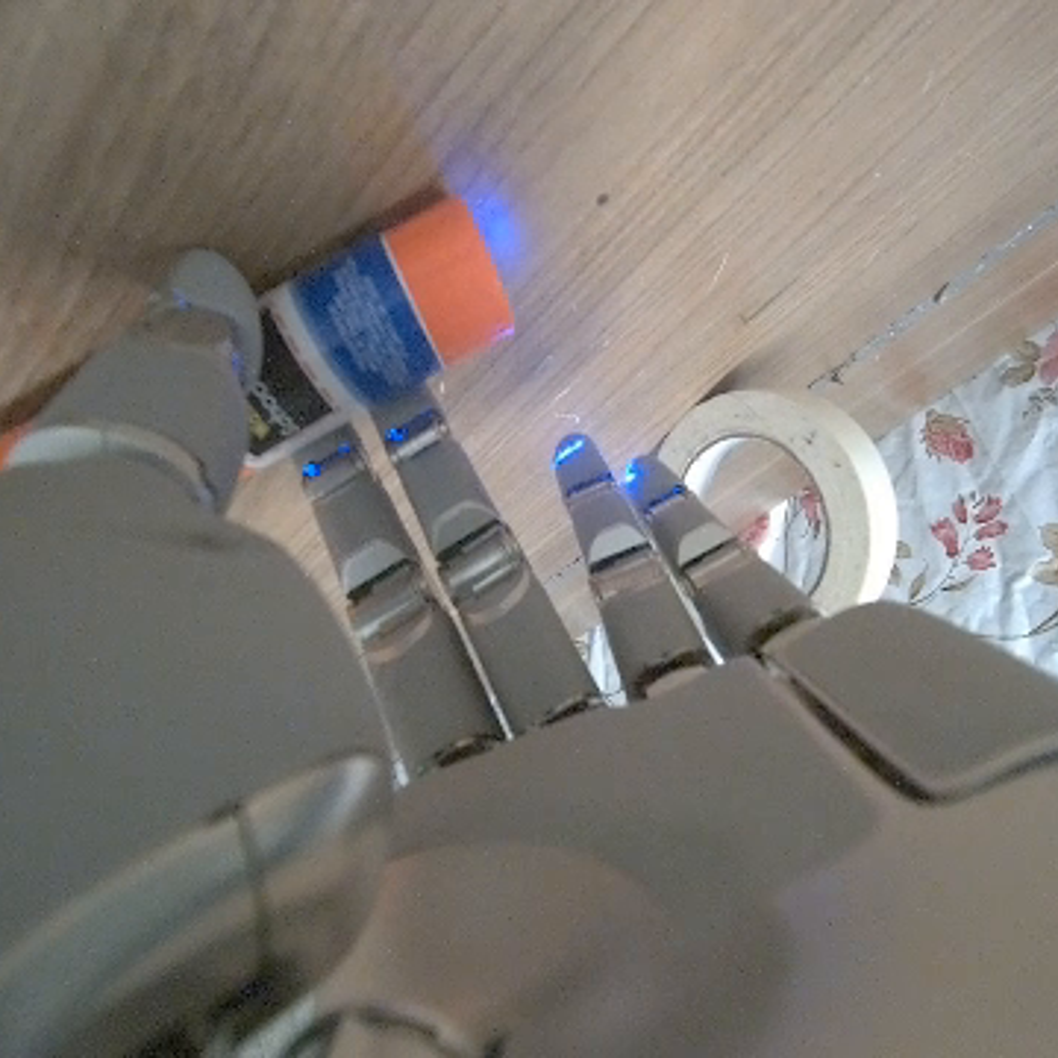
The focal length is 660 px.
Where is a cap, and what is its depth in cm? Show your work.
Pixel: (439, 251)
Endpoints: (413, 298), (492, 259)
Size in the image = sqrt((492 - 413)^2 + (298 - 259)^2) = 88 px
True size: about 1.6 cm
Distance = focal length * true size / size in the image = 660 * 1.6 / 88 = 12.0 cm
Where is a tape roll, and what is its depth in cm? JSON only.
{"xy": [792, 421], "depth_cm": 26.8}
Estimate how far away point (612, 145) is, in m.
0.146
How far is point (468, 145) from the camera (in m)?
0.128
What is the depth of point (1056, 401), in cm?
50.6
